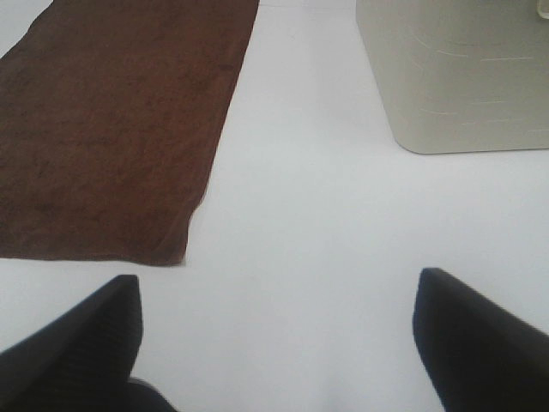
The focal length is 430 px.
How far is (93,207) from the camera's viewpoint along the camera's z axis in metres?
0.428

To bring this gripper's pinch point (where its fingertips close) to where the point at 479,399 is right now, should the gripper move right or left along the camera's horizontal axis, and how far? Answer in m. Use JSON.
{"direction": "right", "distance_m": 0.042}

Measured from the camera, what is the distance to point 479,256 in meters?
0.387

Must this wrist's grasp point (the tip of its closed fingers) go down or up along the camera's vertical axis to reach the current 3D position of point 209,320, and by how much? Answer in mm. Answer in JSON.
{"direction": "down", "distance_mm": 76}

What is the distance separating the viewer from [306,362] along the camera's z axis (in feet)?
1.103

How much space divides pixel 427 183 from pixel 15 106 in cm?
47.9

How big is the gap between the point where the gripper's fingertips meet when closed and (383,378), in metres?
0.248

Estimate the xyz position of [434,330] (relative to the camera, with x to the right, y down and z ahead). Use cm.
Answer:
(4.0, 3.5, 10.8)

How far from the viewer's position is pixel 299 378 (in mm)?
329

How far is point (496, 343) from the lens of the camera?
82mm

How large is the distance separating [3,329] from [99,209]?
0.129m

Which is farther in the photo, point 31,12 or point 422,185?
point 31,12

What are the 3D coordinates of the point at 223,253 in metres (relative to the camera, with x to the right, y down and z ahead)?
(-0.048, 0.058, 0.398)

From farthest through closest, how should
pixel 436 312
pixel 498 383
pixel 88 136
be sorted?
pixel 88 136, pixel 436 312, pixel 498 383

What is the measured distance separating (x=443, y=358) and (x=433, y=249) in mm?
309

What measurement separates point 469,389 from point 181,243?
1.106 ft

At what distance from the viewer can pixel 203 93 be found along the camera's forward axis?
1.753ft

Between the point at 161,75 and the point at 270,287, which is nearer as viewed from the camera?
the point at 270,287

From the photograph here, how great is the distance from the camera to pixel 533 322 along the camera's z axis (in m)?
0.348

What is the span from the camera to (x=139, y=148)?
47.6cm

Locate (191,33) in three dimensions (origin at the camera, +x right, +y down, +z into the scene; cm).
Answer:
(-11.7, -22.2, 61.0)

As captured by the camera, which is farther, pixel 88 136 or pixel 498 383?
pixel 88 136

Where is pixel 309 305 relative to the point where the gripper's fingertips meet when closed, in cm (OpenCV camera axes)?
(2.9, 6.6, 24.4)

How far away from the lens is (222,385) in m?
0.327

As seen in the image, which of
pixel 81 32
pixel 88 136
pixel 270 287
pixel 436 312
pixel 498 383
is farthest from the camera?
pixel 81 32

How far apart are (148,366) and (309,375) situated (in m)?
0.125

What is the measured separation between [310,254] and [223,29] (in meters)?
0.381
